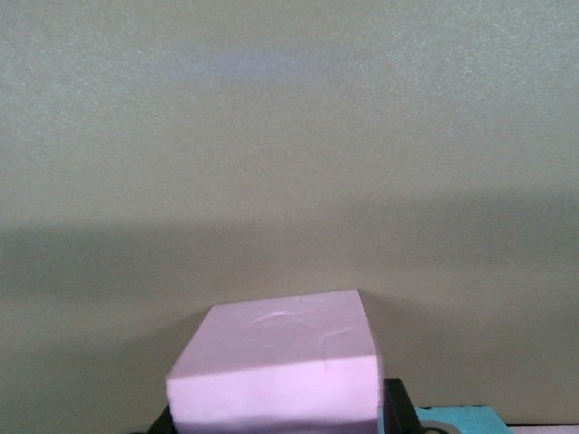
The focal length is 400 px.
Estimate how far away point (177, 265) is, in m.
0.168
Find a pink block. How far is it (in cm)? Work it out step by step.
Pixel: (273, 386)
Edges: (167, 391), (380, 391)
Size in the image = 380 - 167 = 213 px
True size: about 6.4 cm
Depth = focal length * true size / size in the image = 400 * 6.4 / 213 = 12.0 cm
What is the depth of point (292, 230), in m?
0.166
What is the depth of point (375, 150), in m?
0.160
